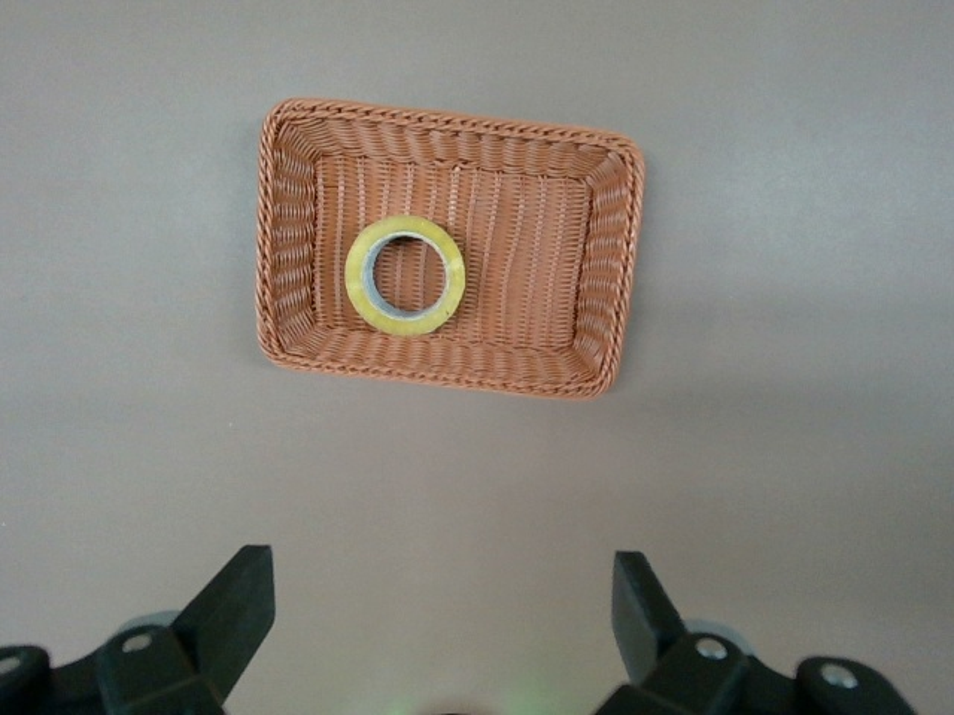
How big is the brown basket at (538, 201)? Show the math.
Real span ≈ 34.5 cm
Opposite edges: (258, 229), (633, 268)
Span in the image = √((633 − 258)² + (268 − 229)²) = 377 px
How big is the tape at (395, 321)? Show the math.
Real span ≈ 11.0 cm
Opposite edges: (404, 216), (404, 334)
Span in the image = 334 − 216 = 118 px
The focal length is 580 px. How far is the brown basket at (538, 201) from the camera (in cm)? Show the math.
Depth = focal length × real span / span in the image = 580 × 34.5 / 377 = 53.1 cm
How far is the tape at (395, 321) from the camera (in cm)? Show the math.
Depth = focal length × real span / span in the image = 580 × 11.0 / 118 = 54.1 cm
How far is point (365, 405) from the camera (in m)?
0.621
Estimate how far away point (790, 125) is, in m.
0.562
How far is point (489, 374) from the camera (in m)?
0.564
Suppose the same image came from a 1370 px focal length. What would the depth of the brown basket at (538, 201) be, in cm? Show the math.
Depth = focal length × real span / span in the image = 1370 × 34.5 / 377 = 125.4 cm
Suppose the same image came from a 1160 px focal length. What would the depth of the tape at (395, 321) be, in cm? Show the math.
Depth = focal length × real span / span in the image = 1160 × 11.0 / 118 = 108.1 cm
